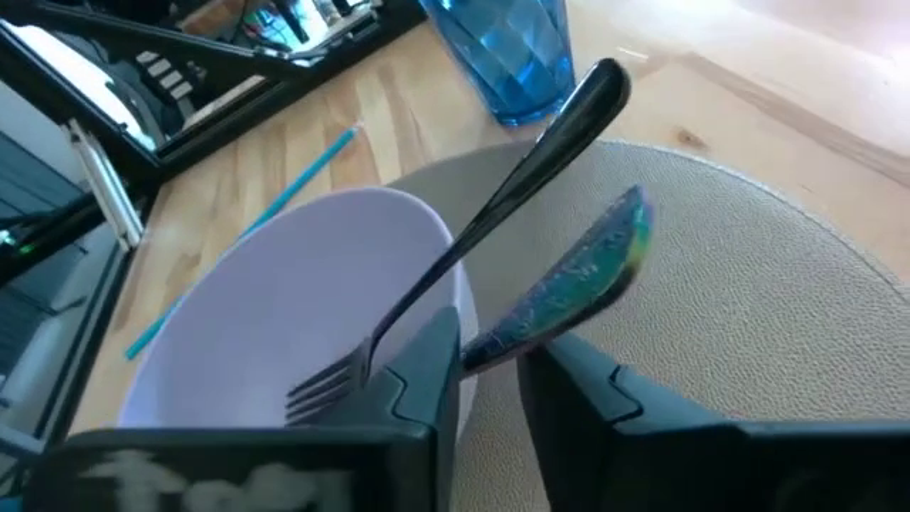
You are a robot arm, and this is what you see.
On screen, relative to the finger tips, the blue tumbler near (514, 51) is higher.
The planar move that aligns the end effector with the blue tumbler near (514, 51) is 2.6 centimeters right and 7.1 centimeters up.
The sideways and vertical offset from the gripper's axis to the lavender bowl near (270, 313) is 10.1 centimeters left and 5.4 centimeters down.
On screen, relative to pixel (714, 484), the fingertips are higher.
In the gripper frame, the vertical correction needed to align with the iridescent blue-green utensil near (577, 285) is 2.7 centimeters up.
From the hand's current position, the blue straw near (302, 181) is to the left.
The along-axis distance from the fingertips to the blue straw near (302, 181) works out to 30.2 centimeters.
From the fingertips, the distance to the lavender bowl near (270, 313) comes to 15.9 centimeters.
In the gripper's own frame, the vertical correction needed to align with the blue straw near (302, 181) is 2.7 centimeters down.
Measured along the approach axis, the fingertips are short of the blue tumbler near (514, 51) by 20.3 centimeters.
